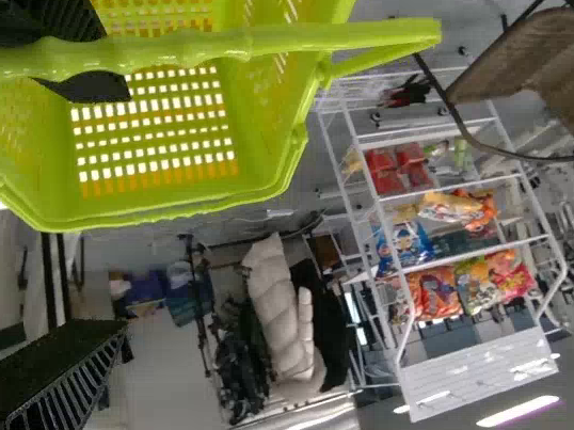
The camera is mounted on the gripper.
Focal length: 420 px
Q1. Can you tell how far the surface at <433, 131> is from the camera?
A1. About 6.1 ft from the camera.

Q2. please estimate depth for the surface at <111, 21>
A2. 1.4 ft from the camera.

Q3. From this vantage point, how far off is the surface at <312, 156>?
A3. It's about 8.9 ft away.

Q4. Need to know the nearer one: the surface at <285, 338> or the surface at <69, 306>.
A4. The surface at <69, 306> is nearer the lens.

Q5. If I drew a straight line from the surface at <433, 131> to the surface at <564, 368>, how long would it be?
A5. Somewhere around 23.2 ft.

